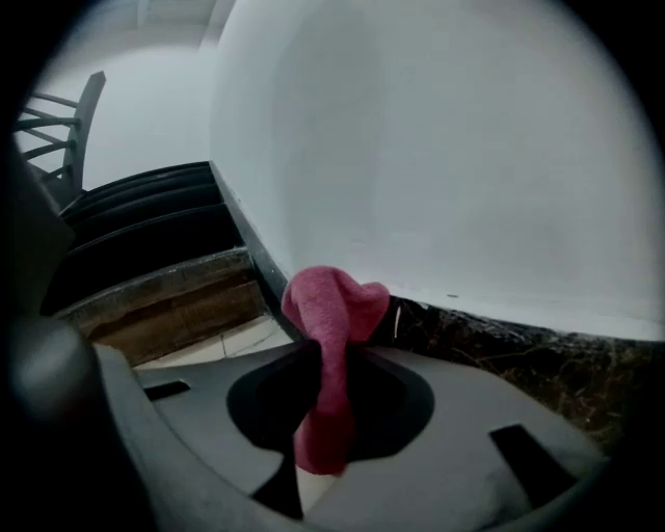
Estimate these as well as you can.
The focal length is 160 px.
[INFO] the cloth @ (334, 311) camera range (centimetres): 10.3
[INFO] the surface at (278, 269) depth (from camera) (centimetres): 27.7
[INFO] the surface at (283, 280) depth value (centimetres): 26.4
